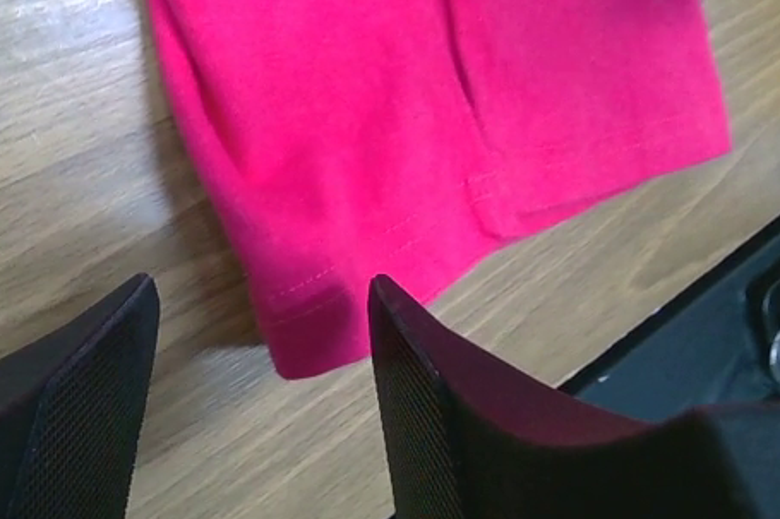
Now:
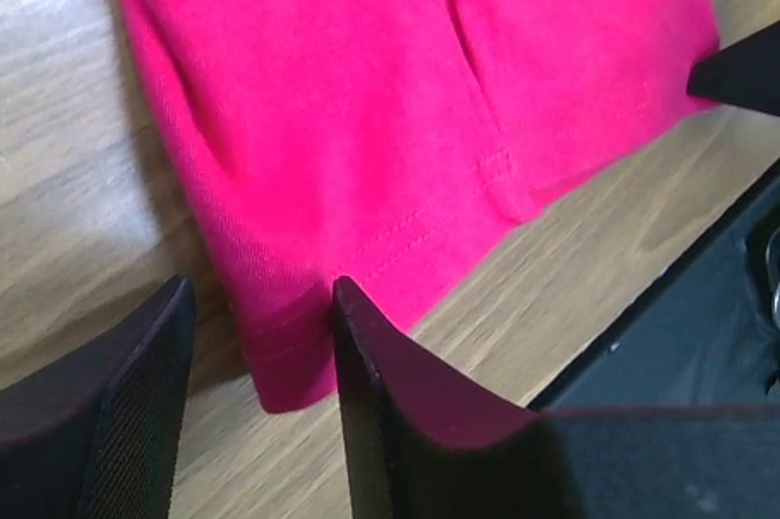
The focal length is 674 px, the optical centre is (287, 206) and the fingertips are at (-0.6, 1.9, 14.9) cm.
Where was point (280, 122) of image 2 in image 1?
[285, 125]
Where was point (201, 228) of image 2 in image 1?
[215, 209]
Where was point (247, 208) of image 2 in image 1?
[254, 198]
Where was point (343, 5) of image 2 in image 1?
[349, 29]
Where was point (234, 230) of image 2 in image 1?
[243, 215]
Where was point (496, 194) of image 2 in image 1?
[481, 211]
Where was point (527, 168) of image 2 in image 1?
[514, 192]
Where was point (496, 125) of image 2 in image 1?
[486, 149]
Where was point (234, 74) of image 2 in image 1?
[244, 79]
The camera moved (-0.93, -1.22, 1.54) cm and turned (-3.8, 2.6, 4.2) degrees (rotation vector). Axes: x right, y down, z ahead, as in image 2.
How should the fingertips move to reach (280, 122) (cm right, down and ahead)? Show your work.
Match in image 1: (285, 125)
Lens distortion: small
With the camera's turn undone = (285, 125) rotated by (3.8, -2.6, -4.2) degrees = (247, 81)
Shift in y = 81 − 122 = -41 px
Pixels from centre = 81 − 206 = -125 px
Depth = (focal length × move down − pixels from centre × move ahead) / shift = (674 × (-1.22) − (-125) × 1.54) / (-41) = (-822.28 − (-192.5)) / (-41) = -629.78 / (-41) = 15.4 cm
Right of the camera = (x − centre x) × depth / focal length = (280 − 287) × 15.4 / 674 = -0.2 cm
Down from the camera = (y − centre y) × depth / focal length = (122 − 206) × 15.4 / 674 = -1.9 cm
From the fingertips = (right, down, depth) − fingertips = (-0.2, -1.9, 15.4) − (-0.6, 1.9, 14.9) = (0.4, -3.8, 0.5) cm
Between the fingers? no
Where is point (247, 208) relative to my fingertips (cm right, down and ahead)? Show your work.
Match in image 1: (254, 198)
Lens distortion: small
With the camera's turn undone = (254, 198) rotated by (3.8, -2.6, -4.2) degrees = (221, 157)
Shift in y = 157 − 208 = -51 px
Pixels from centre = 157 − 206 = -49 px
Depth = (focal length × move down − pixels from centre × move ahead) / shift = (674 × (-1.22) − (-49) × 1.54) / (-51) = (-822.28 − (-75.46)) / (-51) = -746.82 / (-51) = 14.6 cm
Right of the camera = (x − centre x) × depth / focal length = (247 − 287) × 14.6 / 674 = -0.9 cm
Down from the camera = (y − centre y) × depth / focal length = (208 − 206) × 14.6 / 674 = 0.0 cm
From the fingertips = (right, down, depth) − fingertips = (-0.9, 0.0, 14.6) − (-0.6, 1.9, 14.9) = (-0.3, -1.9, -0.3) cm
Between the fingers? maybe
